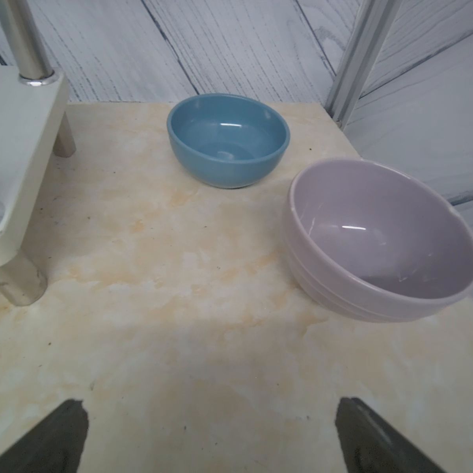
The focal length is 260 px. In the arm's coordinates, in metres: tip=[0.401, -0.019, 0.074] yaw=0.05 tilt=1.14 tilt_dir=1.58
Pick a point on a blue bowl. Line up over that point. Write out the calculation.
Blue bowl: at (222, 172)
Going straight down, the gripper lands at: (204, 427)
Error right in the image ≈ 0.009 m
Error up in the image ≈ 0.164 m
Image right, in the arm's axes = (cos(yaw), sin(yaw)) = (cos(0.05), sin(0.05)) = (0.999, 0.050)
Image up, in the arm's axes = (-sin(yaw), cos(yaw)) = (-0.050, 0.999)
Move = error right × image right + error up × image up = 0.009 × (0.999, 0.050) + 0.164 × (-0.050, 0.999) = (0.001, 0.164) m
Target = tip + move = (0.401, -0.019) + (0.001, 0.164) = (0.402, 0.145) m
Length of the move = √(0.001² + 0.164²) = 0.164 m
Lined up already (within 0.02 m)? 0.164 ≥ 0.02, so no
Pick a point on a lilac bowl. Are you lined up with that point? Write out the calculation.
Lilac bowl: at (351, 298)
Going straight down, the gripper lands at: (204, 427)
Error right in the image ≈ 0.074 m
Error up in the image ≈ 0.048 m
Image right, in the arm's axes = (cos(yaw), sin(yaw)) = (cos(0.05), sin(0.05)) = (0.999, 0.050)
Image up, in the arm's axes = (-sin(yaw), cos(yaw)) = (-0.050, 0.999)
Move = error right × image right + error up × image up = 0.074 × (0.999, 0.050) + 0.048 × (-0.050, 0.999) = (0.072, 0.052) m
Target = tip + move = (0.401, -0.019) + (0.072, 0.052) = (0.473, 0.033) m
Length of the move = √(0.072² + 0.052²) = 0.089 m
Lined up (within 0.02 m)? 0.089 ≥ 0.02, so no
